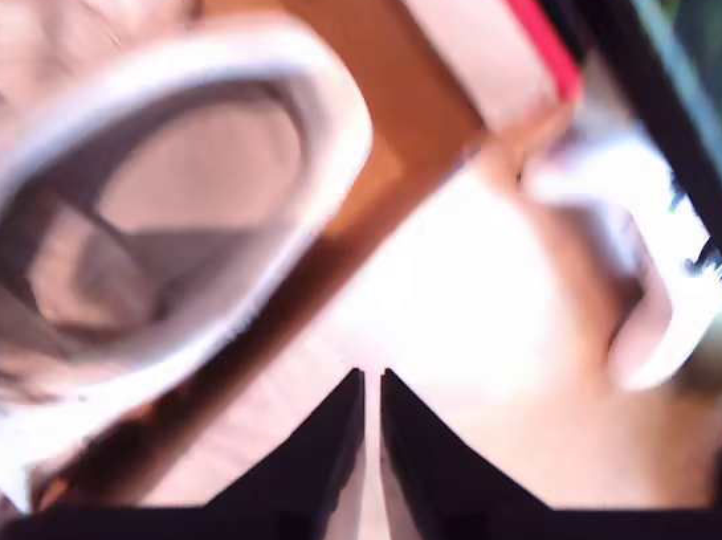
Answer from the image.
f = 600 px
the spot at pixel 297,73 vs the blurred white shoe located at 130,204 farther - The blurred white shoe located at 130,204
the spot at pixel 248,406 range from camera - 10.0 in
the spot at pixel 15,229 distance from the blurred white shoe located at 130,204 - 1.5 in
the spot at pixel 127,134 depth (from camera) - 9.0 in
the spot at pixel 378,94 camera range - 10.1 in
